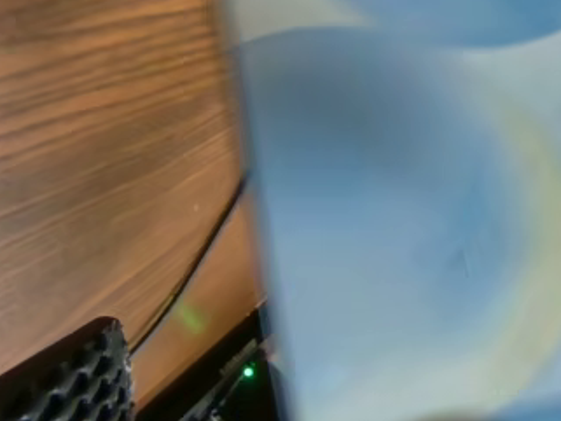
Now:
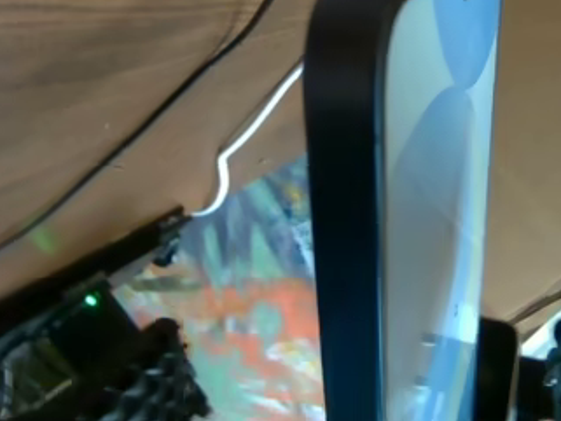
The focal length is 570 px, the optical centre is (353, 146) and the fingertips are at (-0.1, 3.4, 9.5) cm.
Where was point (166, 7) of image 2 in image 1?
[204, 74]
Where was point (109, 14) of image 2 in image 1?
[141, 102]
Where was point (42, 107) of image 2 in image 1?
[115, 210]
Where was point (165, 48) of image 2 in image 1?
[223, 112]
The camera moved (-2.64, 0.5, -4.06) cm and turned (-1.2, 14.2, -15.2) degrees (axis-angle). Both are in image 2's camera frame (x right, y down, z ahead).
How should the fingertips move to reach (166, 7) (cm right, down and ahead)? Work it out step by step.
Match in image 1: (204, 74)
Lens distortion: small
With the camera's turn undone = (204, 74) rotated by (1.2, -14.2, 15.2) degrees = (70, -6)
Disparity in x = 70 - 166 = -96 px
Pixels from centre = 70 - 353 = -283 px
Depth = (focal length * move right - pixels from centre * move ahead) / disparity = (570 * (-2.64) - (-283) * (-4.06)) / (-96) = (-1504.8 - 1148.98) / (-96) = -2653.78 / (-96) = 27.6 cm
Right of the camera = (x - centre x) * depth / focal length = (166 - 353) * 27.6 / 570 = -9.1 cm
Down from the camera = (y - centre y) * depth / focal length = (7 - 146) * 27.6 / 570 = -6.7 cm
From the fingertips = (right, down, depth) - fingertips = (-9.1, -6.7, 27.6) - (-0.1, 3.4, 9.5) = (-9.0, -10.1, 18.1) cm
Between the fingers? no
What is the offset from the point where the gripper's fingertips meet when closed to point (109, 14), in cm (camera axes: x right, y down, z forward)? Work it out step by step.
Match in image 1: (141, 102)
Lens distortion: small
With the camera's turn undone = (141, 102) rotated by (1.2, -14.2, 15.2) degrees = (-15, 1)
Disparity in x = -15 - 109 = -124 px
Pixels from centre = -15 - 353 = -368 px
Depth = (focal length * move right - pixels from centre * move ahead) / disparity = (570 * (-2.64) - (-368) * (-4.06)) / (-124) = (-1504.8 - 1494.08) / (-124) = -2998.88 / (-124) = 24.2 cm
Right of the camera = (x - centre x) * depth / focal length = (109 - 353) * 24.2 / 570 = -10.4 cm
Down from the camera = (y - centre y) * depth / focal length = (14 - 146) * 24.2 / 570 = -5.6 cm
From the fingertips = (right, down, depth) - fingertips = (-10.4, -5.6, 24.2) - (-0.1, 3.4, 9.5) = (-10.3, -9.0, 14.7) cm
Between the fingers? no
